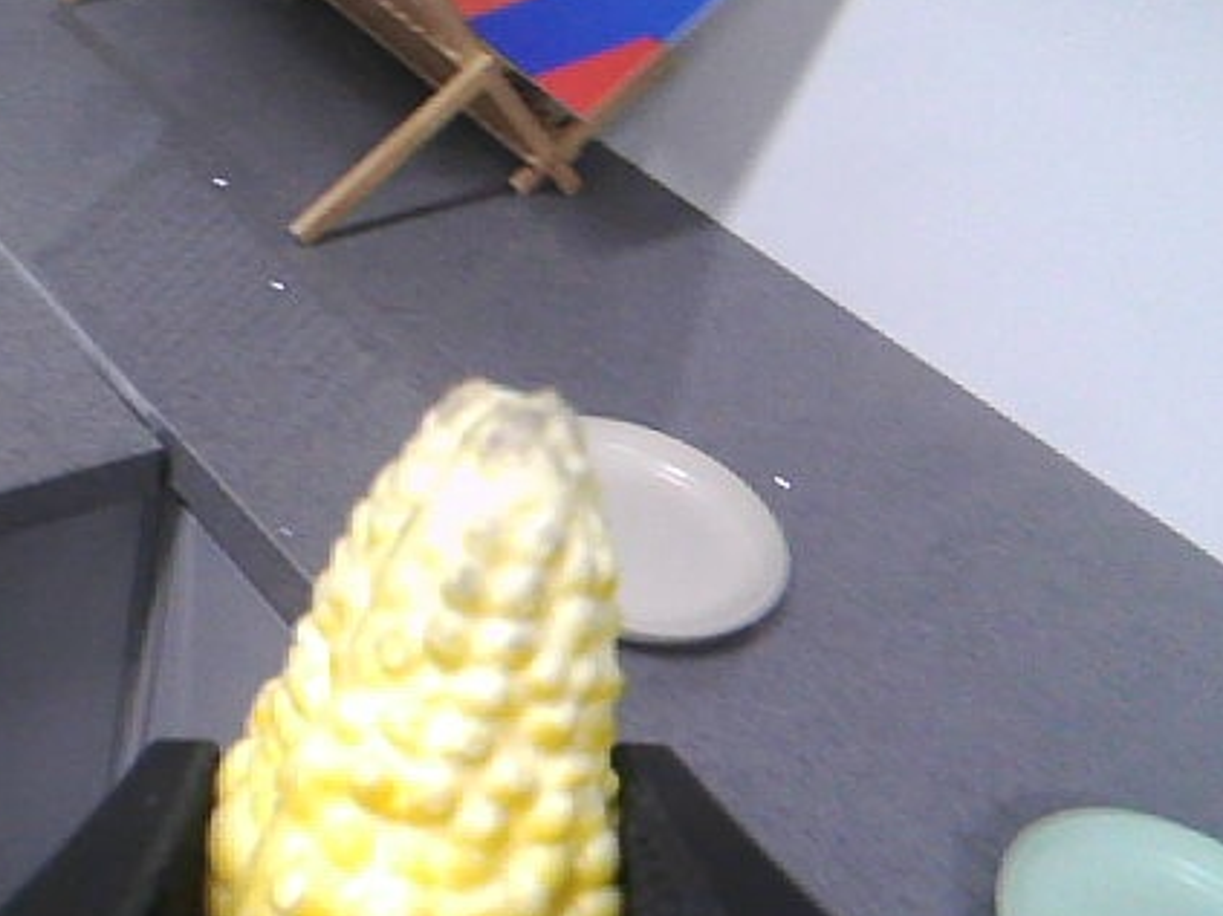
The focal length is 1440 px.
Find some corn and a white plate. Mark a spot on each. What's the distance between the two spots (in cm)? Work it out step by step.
Corn: pixel (412, 897), depth ≈ 9.9 cm
White plate: pixel (701, 550), depth ≈ 88.2 cm
Difference in the image plane ≈ 17.5 cm
Depth difference = 88.2 - 9.9 = 78.3 cm
Total distance = sqrt(difference in the image plane^2 + depth difference^2) = sqrt(17.5^2 + 78.3^2) = 80.2 cm
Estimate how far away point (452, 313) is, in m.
1.048
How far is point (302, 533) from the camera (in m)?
0.832
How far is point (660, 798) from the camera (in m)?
0.108
